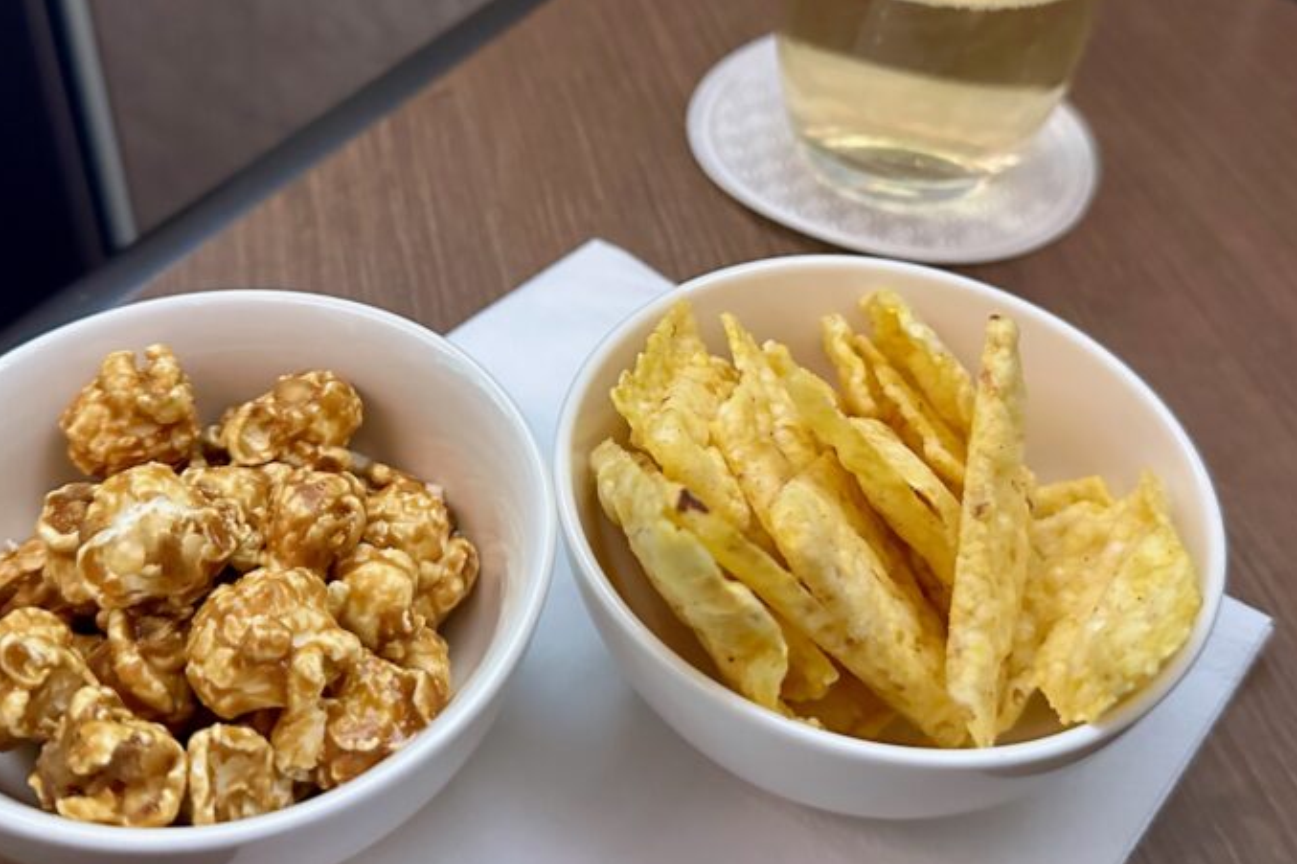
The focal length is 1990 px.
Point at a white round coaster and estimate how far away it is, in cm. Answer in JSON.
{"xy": [864, 225], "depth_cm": 42.4}
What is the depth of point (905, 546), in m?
0.31
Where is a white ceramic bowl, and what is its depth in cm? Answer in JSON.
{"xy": [25, 456], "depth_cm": 31.8}
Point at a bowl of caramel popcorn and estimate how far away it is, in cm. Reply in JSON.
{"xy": [196, 587], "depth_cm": 29.5}
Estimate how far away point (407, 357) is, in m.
0.33
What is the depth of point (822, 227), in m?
0.42
